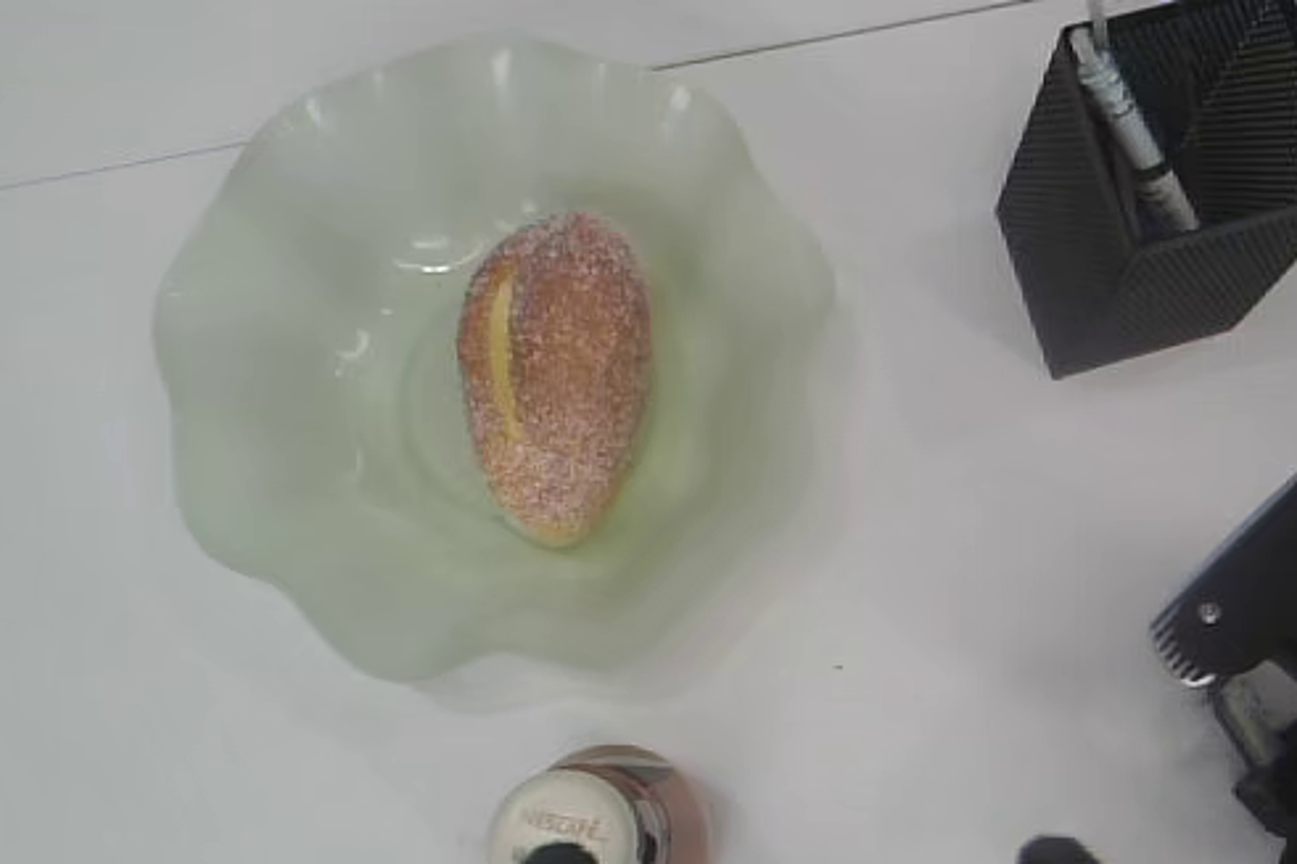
| the plate distance to camera (millimeters) | 442 |
| the bread length (millimeters) | 110 |
| the bread width (millimeters) | 60 |
